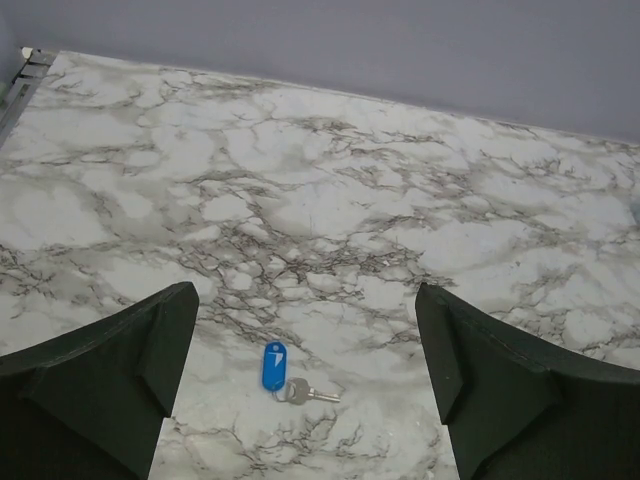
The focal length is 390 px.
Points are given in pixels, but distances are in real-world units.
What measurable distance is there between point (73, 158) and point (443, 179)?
487 millimetres

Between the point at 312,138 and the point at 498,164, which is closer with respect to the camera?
the point at 312,138

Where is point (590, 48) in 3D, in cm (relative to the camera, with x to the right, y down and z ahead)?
(40.1, -29.5, 58.2)

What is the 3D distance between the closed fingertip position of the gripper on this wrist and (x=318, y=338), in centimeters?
26.9

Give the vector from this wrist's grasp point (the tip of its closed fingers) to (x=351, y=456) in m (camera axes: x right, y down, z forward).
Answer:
(0.032, 0.174, 0.205)

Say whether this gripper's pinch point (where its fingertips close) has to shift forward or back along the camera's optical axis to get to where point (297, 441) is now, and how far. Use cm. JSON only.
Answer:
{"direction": "forward", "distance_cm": 20.3}

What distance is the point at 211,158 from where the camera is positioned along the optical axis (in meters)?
0.507

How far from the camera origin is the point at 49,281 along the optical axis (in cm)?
38.3

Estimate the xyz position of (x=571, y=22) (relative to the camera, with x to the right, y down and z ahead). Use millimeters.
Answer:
(352, -315, 549)

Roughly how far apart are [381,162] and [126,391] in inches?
20.02

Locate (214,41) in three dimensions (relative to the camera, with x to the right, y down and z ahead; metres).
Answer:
(-0.160, -0.298, 0.570)

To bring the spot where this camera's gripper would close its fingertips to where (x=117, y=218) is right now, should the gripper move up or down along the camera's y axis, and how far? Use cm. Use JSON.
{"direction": "up", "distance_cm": 4.8}

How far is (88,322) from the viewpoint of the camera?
370 millimetres

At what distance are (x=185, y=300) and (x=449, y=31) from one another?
0.580 m

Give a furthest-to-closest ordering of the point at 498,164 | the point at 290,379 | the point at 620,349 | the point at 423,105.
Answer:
1. the point at 423,105
2. the point at 498,164
3. the point at 620,349
4. the point at 290,379

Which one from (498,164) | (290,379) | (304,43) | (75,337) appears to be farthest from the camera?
(498,164)

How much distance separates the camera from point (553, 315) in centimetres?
48.1

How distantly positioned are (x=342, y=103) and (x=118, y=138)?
1.077 feet

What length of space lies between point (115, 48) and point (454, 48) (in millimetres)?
503

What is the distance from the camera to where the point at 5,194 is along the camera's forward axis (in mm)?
423

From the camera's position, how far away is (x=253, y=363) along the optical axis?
1.250 feet

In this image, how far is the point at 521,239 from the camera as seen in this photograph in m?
0.538

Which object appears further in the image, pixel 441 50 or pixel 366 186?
pixel 441 50

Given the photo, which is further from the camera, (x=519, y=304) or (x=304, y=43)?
(x=304, y=43)

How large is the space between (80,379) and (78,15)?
0.638m

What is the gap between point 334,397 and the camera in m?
0.378

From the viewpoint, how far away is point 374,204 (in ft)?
1.703
